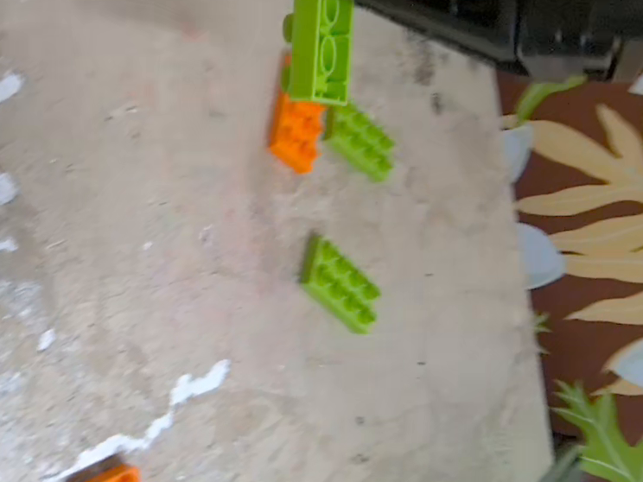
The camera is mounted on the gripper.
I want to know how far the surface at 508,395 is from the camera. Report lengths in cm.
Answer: ~58.3 cm
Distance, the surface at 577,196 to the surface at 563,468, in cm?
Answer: ~26.0 cm
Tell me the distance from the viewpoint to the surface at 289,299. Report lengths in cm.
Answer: ~34.2 cm
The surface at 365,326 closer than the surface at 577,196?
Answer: yep
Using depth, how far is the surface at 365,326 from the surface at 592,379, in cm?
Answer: ~40.4 cm
